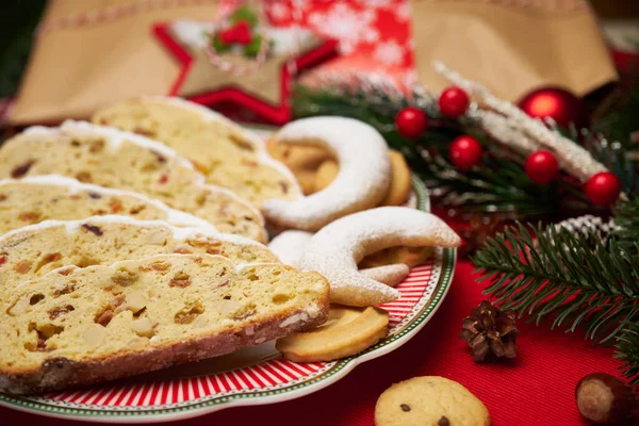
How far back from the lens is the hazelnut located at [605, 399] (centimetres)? 33.0 centimetres
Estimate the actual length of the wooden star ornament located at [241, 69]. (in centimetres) 9.0 centimetres
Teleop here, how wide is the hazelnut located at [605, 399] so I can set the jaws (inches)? 0.6 inches
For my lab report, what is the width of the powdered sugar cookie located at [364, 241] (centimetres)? 3.4 centimetres
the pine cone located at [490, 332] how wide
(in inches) 0.8 inches
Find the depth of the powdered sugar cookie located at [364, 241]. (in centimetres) 37.8 centimetres
